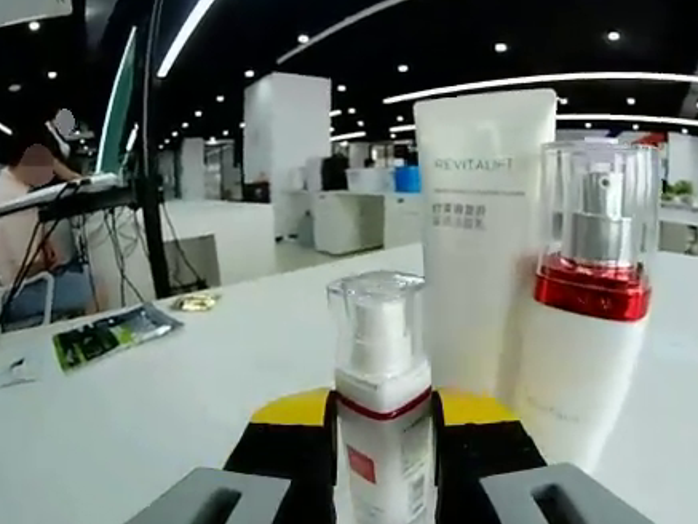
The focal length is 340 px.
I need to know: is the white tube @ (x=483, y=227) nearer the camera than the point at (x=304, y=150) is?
yes

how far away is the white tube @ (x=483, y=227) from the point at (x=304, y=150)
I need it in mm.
Approximately 4744 millimetres.

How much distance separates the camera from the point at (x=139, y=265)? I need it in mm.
1543 millimetres.

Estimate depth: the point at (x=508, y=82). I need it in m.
Close to 4.311 metres.

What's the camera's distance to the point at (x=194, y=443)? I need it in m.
I'd estimate 0.182 metres.

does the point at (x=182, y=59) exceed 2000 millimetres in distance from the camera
yes

